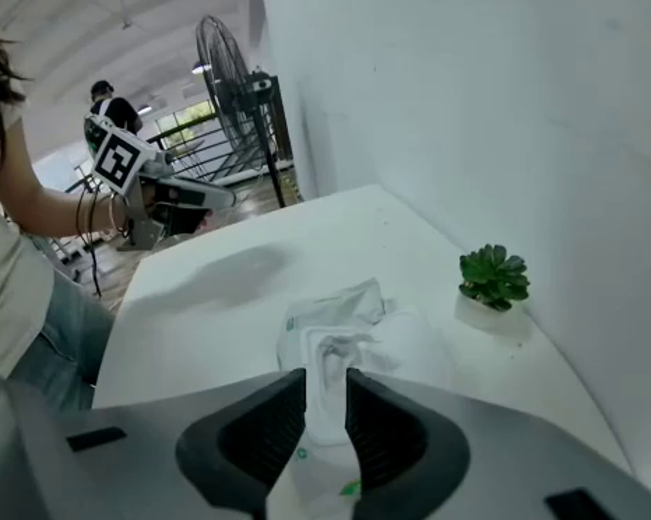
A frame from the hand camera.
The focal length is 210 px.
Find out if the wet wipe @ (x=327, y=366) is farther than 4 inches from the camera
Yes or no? yes
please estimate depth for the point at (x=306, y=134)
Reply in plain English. The point at (x=306, y=134) is at a depth of 41.5 inches.
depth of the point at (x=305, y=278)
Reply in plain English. The depth of the point at (x=305, y=278) is 11.4 inches.
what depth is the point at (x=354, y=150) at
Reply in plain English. In camera coordinates, the point at (x=354, y=150) has a depth of 21.9 inches.
